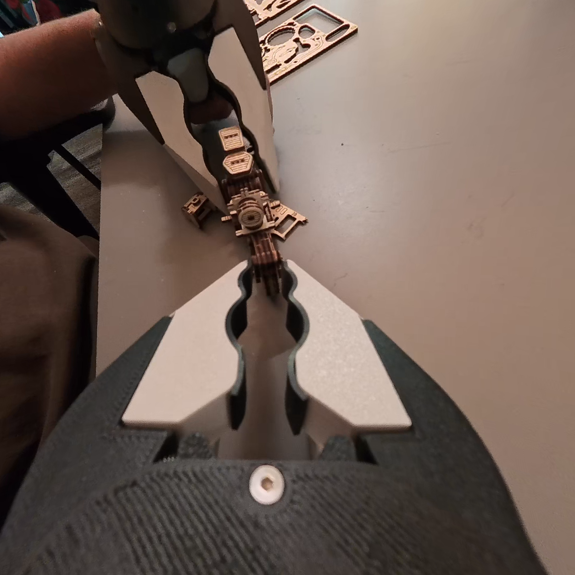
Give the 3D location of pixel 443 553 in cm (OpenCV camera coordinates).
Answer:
(2.3, 4.0, 4.4)

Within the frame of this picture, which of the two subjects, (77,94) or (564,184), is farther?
(77,94)

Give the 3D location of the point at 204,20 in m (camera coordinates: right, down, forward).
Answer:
(-0.052, -0.165, 0.173)

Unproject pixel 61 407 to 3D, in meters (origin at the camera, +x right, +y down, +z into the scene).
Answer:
(-0.166, 0.088, 0.198)

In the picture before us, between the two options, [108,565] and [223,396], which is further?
[223,396]

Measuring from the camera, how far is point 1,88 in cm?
28.3

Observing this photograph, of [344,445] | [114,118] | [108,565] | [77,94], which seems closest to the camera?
[108,565]

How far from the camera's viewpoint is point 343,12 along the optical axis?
315 millimetres

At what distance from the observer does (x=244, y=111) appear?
0.188 metres

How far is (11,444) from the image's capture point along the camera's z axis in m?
0.187

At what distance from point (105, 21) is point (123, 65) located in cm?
2.2

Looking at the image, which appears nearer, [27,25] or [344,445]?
[344,445]

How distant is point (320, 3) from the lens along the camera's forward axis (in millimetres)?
337

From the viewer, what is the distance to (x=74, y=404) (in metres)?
0.064

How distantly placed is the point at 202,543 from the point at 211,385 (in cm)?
3.2

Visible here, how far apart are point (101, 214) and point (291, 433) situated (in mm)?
265

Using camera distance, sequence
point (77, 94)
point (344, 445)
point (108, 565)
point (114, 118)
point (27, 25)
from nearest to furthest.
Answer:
1. point (108, 565)
2. point (344, 445)
3. point (77, 94)
4. point (114, 118)
5. point (27, 25)

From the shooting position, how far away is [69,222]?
452mm

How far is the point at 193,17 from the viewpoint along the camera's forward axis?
0.560 ft

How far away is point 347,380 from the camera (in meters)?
0.075

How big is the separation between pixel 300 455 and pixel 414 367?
0.091 meters

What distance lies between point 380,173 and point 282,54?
0.206m

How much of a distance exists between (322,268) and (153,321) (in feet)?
0.405
